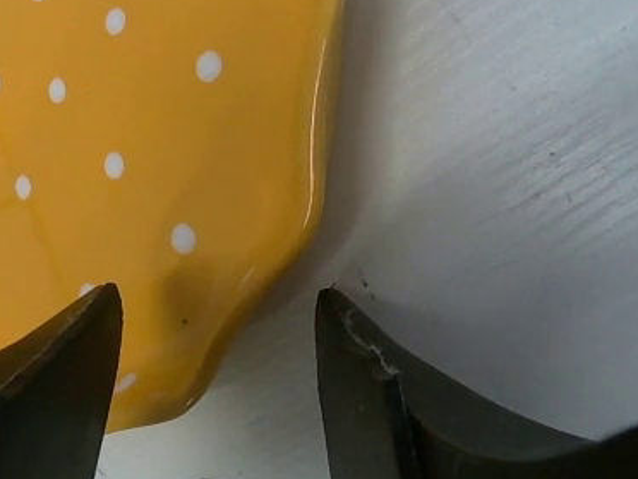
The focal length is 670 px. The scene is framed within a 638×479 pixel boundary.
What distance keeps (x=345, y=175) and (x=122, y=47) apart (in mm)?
65

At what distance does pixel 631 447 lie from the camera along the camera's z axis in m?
0.04

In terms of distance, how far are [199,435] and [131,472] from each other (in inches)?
1.19

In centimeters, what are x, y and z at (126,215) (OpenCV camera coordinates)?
(-4.9, -0.6, 16.7)

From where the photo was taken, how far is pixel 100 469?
0.636 ft

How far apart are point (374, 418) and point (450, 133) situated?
0.229 feet

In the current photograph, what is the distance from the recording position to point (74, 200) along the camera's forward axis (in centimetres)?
17.5

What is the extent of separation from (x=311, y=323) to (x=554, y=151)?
2.51 inches

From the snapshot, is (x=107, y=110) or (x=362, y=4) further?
(x=107, y=110)

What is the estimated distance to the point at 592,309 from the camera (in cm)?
12.9

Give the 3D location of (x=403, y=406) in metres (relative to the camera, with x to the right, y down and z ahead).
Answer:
(0.010, 0.020, 0.084)

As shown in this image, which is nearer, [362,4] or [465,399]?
[465,399]

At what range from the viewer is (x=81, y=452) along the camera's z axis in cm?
10.9

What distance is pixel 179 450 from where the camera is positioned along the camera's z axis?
0.18 metres

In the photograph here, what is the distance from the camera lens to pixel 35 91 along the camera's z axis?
0.585 feet

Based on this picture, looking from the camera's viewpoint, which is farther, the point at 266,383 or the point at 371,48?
the point at 266,383

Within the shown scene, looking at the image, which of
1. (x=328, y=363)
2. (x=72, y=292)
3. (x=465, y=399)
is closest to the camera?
(x=465, y=399)

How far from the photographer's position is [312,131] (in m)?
0.13

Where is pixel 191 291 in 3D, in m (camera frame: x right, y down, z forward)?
(-0.031, 0.012, 0.159)

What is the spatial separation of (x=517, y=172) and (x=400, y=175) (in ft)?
0.08

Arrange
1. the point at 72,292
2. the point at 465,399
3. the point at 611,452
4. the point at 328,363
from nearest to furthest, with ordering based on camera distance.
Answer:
1. the point at 611,452
2. the point at 465,399
3. the point at 328,363
4. the point at 72,292

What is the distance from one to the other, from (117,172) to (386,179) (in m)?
0.07

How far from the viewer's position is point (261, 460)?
0.17m
